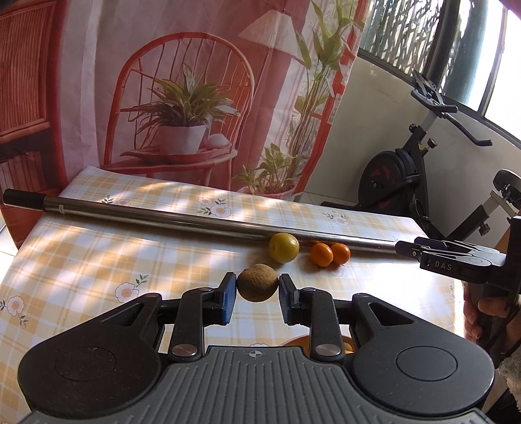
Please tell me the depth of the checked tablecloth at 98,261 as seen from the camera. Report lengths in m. 0.283 meters.
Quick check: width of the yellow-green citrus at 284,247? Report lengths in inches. Close to 1.9 inches.
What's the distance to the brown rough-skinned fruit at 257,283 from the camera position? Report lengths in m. I'd estimate 0.140 meters.
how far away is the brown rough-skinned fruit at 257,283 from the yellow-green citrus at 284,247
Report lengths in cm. It's about 22.2 centimeters.
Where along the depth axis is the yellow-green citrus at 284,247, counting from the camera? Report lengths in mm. Its depth is about 358 millimeters.
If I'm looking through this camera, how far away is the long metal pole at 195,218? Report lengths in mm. Approximately 370 millimeters.
